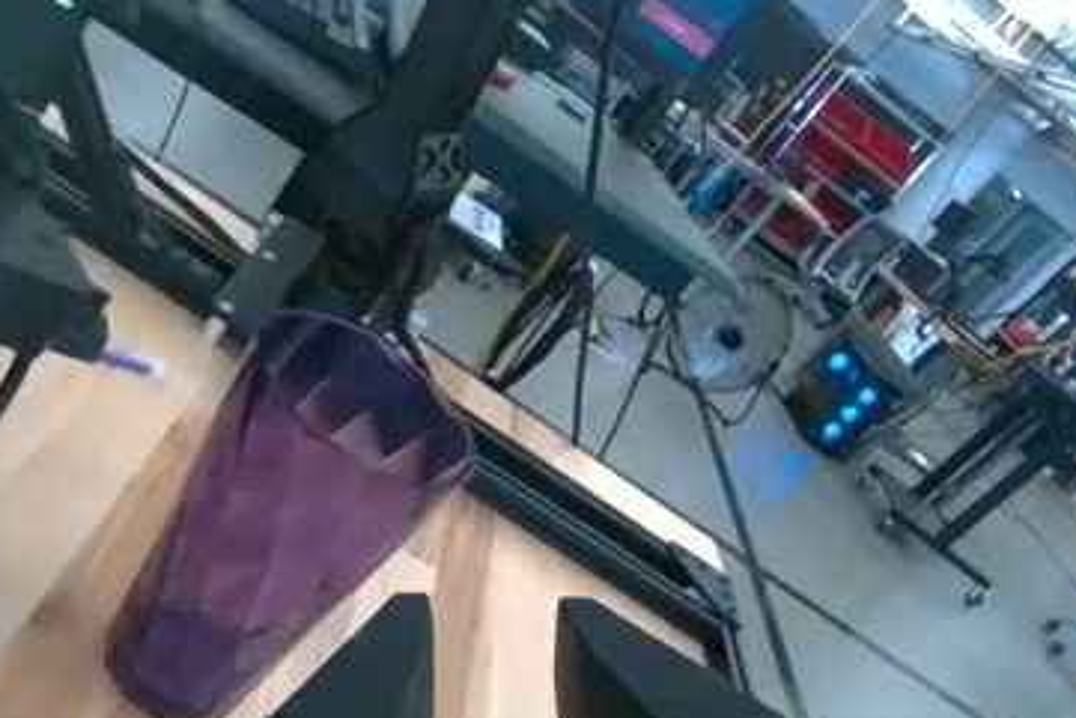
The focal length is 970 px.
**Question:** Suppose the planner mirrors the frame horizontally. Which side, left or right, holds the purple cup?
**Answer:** right

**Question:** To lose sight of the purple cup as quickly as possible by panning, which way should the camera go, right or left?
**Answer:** right

